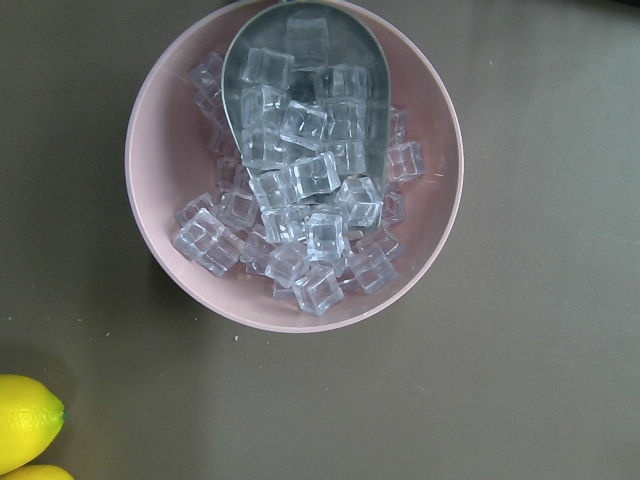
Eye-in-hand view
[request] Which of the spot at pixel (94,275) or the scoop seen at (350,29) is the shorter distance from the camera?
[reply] scoop seen at (350,29)
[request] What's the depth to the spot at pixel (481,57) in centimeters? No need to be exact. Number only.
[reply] 38
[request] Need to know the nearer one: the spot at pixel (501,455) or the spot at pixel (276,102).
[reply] spot at pixel (276,102)
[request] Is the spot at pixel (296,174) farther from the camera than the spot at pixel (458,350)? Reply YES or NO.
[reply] NO
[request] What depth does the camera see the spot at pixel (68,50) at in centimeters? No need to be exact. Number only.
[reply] 35
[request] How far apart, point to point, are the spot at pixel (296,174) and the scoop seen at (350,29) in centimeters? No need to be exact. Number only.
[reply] 9
